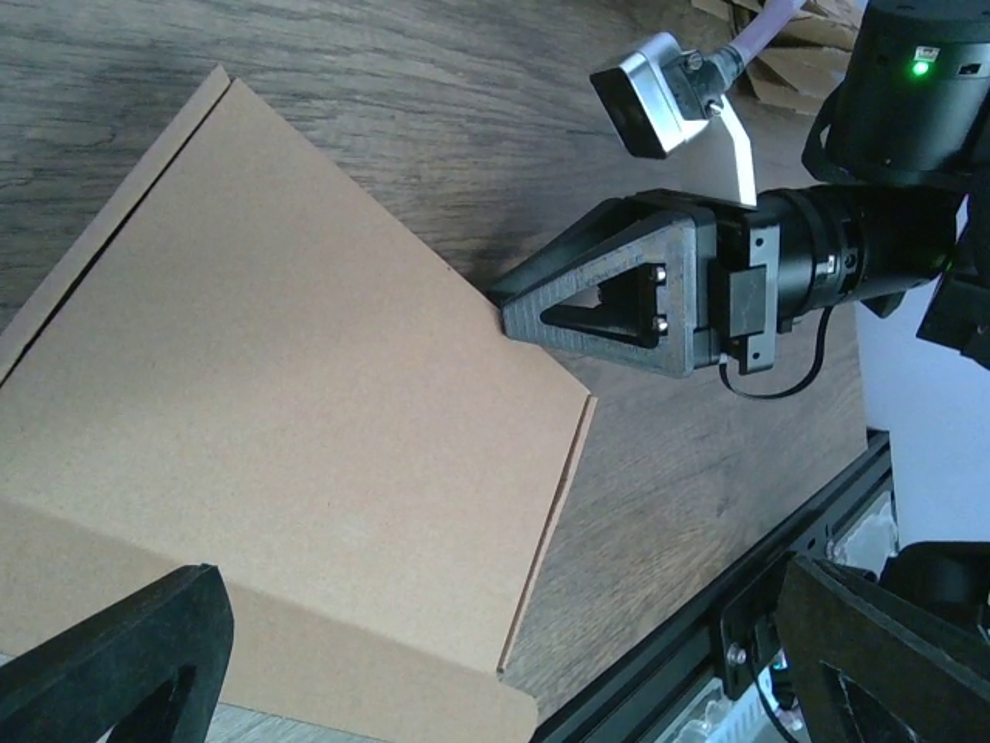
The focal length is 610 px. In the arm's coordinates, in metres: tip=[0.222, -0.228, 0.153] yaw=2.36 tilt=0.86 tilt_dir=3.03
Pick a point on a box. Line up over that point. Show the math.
Box: at (256, 386)
Going straight down, the gripper lands at: (249, 512)
Gap right in the picture: about 0.002 m
Gap up in the picture: about 0.037 m
Picture right, in the arm's axes = (cos(yaw), sin(yaw)) = (cos(2.36), sin(2.36)) = (-0.710, 0.704)
Picture up, in the arm's axes = (-sin(yaw), cos(yaw)) = (-0.704, -0.710)
Move = gap right * picture right + gap up * picture up = 0.002 * (-0.710, 0.704) + 0.037 * (-0.704, -0.710) = (-0.027, -0.025) m
Goal = tip + move = (0.222, -0.228) + (-0.027, -0.025) = (0.195, -0.253) m
Length of the move = sqrt((-0.027)^2 + (-0.025)^2) = 0.037 m
Already lined up (within 0.02 m)? 0.037 >= 0.02, so no
